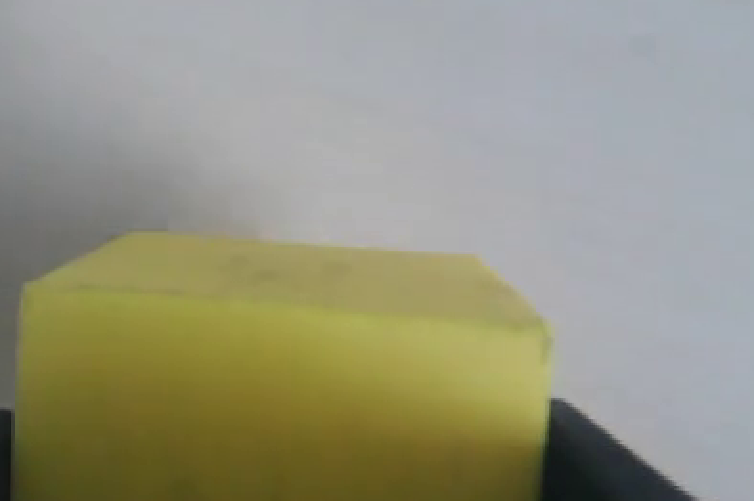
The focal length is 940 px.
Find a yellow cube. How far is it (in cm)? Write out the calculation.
Location: (284, 440)
Endpoints: (17, 468), (539, 487)
Span in pixels = sqrt((539 - 17)^2 + (487 - 468)^2) = 522 px
Actual span ≈ 5.4 cm
Depth = focal length * actual span / span in pixels = 940 * 5.4 / 522 = 9.7 cm
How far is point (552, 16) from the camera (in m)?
0.18
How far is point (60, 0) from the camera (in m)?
0.19
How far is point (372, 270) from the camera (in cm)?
12.7
